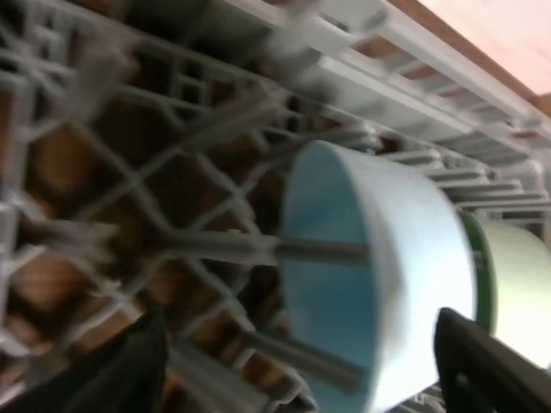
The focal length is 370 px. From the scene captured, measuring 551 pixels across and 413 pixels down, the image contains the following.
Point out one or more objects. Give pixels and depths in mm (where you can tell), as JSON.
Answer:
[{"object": "white cup", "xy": [361, 264]}, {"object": "green-rimmed cup", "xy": [521, 293], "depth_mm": 214}]

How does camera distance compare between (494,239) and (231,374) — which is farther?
(494,239)

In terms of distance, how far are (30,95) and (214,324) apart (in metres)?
0.141

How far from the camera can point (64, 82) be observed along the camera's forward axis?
0.547ft

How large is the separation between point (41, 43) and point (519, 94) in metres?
0.551

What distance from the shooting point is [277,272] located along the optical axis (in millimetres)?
231

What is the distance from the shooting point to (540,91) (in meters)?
0.511

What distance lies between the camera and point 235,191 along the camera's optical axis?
8.57 inches

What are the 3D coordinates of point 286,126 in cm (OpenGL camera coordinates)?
(0.8, 5.1, -24.0)

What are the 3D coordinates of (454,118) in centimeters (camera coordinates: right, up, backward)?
(13.3, 6.5, -26.7)

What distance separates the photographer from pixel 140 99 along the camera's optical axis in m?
0.188

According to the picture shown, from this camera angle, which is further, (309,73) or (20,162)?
(309,73)

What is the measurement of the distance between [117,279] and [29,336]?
0.039 m

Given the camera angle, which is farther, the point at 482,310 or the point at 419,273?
the point at 482,310

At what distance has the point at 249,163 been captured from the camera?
22.4 centimetres

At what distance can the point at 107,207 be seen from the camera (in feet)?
0.590

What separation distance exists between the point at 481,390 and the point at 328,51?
0.165 meters

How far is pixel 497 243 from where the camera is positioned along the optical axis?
8.63 inches
